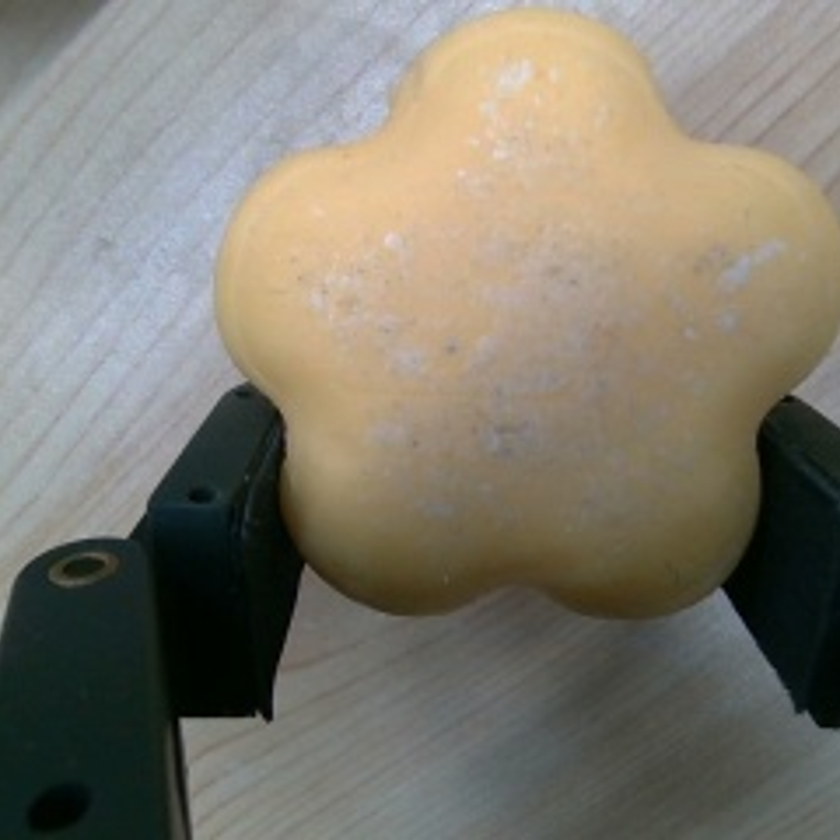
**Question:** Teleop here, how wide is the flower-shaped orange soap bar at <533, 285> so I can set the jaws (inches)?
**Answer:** ~2.3in.

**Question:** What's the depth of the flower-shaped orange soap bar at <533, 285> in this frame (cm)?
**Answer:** ~6.8cm.

